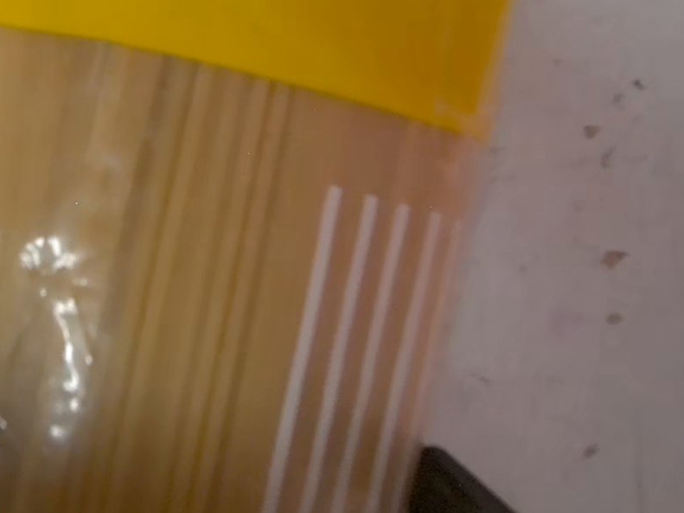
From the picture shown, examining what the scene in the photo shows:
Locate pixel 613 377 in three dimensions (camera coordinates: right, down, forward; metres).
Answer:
(0.042, 0.017, 0.126)

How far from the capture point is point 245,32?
7.4cm

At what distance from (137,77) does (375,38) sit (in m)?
0.03

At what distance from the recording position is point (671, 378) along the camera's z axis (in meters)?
0.13

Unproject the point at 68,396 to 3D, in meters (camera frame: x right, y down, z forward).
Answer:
(-0.034, 0.018, 0.072)

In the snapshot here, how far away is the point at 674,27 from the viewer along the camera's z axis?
0.12m

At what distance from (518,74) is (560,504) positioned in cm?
6.9

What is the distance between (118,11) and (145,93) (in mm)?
11

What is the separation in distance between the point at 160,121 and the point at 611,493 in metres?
0.10

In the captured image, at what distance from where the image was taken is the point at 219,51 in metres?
0.07

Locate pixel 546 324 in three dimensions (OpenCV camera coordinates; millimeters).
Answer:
(32, 10, 121)

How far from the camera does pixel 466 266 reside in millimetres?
115

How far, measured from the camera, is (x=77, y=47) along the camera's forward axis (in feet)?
0.22

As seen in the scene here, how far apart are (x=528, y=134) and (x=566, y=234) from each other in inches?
0.68

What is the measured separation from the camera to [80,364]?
0.07 metres

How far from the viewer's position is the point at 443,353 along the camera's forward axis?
0.381 feet

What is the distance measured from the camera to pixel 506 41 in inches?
4.38

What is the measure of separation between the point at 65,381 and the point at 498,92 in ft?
0.27
